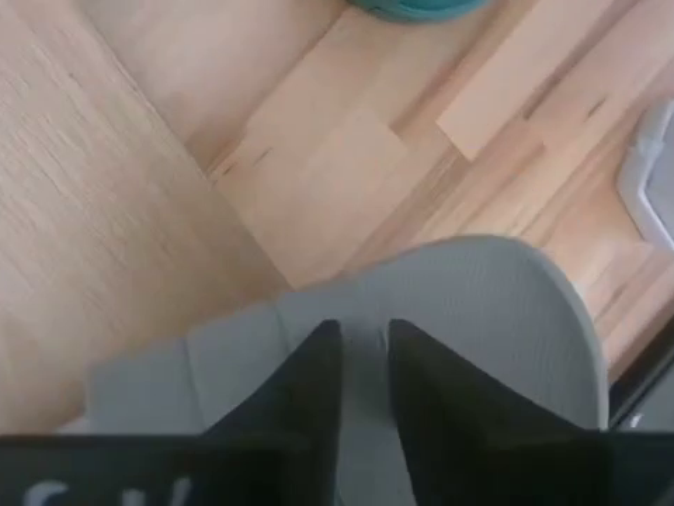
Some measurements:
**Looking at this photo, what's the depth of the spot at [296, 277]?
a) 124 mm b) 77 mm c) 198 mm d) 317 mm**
d

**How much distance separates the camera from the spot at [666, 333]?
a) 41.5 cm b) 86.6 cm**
a

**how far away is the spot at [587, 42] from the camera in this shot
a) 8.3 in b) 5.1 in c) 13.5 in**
c

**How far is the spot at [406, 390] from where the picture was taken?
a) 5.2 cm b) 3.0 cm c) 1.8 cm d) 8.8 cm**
d

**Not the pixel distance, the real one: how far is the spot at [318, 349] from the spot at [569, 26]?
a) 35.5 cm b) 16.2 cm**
a

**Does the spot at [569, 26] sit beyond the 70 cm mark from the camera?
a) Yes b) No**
b

